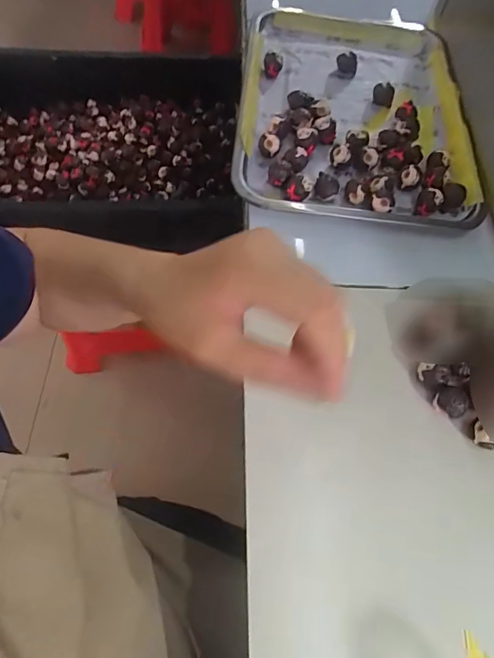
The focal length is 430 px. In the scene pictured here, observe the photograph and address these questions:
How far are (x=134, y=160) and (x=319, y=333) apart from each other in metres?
0.684

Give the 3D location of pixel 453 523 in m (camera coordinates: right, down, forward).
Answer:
(0.153, 0.143, 0.324)

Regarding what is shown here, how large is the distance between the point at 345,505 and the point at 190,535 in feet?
0.636

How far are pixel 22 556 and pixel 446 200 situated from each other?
464 mm

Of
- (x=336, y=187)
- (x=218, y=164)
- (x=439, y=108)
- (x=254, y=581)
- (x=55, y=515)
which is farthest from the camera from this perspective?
(x=218, y=164)

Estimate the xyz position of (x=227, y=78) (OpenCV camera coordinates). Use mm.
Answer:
(-38, -496, 831)

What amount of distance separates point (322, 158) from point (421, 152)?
0.359ft

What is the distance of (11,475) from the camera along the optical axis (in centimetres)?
22.4

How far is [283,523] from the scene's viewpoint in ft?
1.051

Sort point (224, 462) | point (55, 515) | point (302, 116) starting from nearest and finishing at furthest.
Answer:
point (55, 515) → point (302, 116) → point (224, 462)

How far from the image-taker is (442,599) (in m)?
0.302

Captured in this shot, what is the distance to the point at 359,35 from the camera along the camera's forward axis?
0.574m

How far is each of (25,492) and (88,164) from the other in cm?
64.3

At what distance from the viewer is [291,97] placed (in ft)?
1.639

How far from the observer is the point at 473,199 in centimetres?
44.8

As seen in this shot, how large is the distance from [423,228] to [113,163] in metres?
0.554

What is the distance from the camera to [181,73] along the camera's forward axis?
34.13 inches

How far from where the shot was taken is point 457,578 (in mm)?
311

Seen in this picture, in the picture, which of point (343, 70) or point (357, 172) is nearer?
point (357, 172)

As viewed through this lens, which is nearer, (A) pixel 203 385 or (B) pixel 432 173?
(B) pixel 432 173

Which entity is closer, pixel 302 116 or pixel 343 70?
pixel 302 116

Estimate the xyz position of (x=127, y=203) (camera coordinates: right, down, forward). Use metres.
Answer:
(-0.200, -0.212, 0.712)

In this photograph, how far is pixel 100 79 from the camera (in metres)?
0.816
